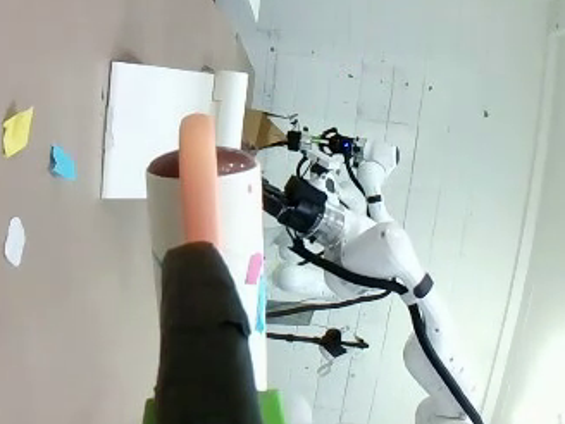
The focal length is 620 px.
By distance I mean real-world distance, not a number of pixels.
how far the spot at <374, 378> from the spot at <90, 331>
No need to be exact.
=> Around 3.84 m, point to point.
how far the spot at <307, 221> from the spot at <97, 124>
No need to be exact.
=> Around 0.68 m, point to point.
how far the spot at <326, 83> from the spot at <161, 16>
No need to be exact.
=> Around 3.71 m, point to point.
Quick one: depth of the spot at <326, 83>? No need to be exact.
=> It's about 4.19 m away.
